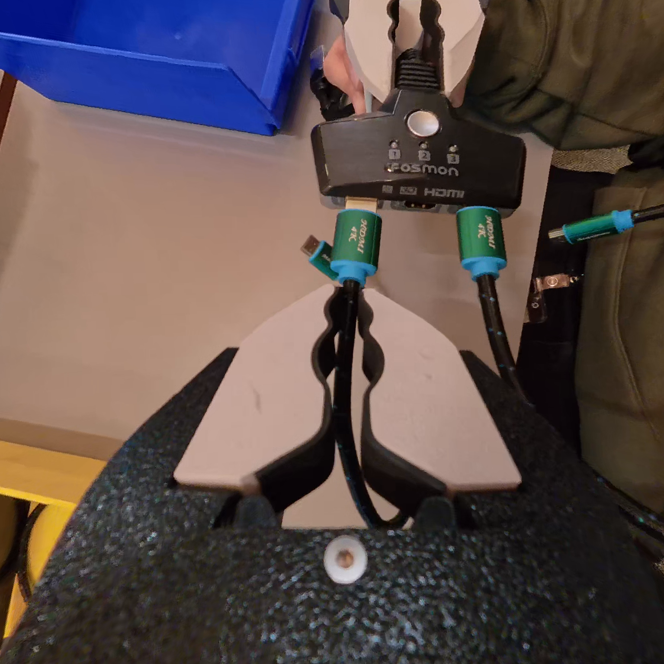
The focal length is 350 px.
**What is the distance between the camera and pixel x=338, y=30? Measure in metres. Answer in JSON.**
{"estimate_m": 0.346}

**What is the distance between the camera and pixel x=35, y=525? Measure in metres. Answer in JSON.**
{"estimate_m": 0.362}

**What is the distance between the camera and pixel x=292, y=60? Measure in metres. Answer in JSON.**
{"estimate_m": 0.314}

**What is the distance between the camera and pixel x=273, y=615? Measure in metres. Answer in JSON.**
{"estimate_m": 0.046}

**What is the distance between the camera and pixel x=357, y=264? Measure in metres. Answer in JSON.**
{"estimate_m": 0.140}

